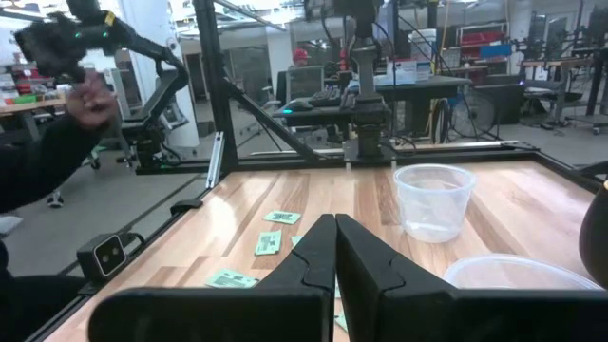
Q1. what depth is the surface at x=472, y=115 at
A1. Around 3532 mm.

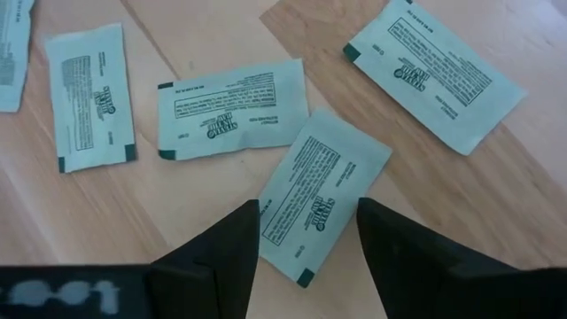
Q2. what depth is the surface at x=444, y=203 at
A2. Around 109 mm.

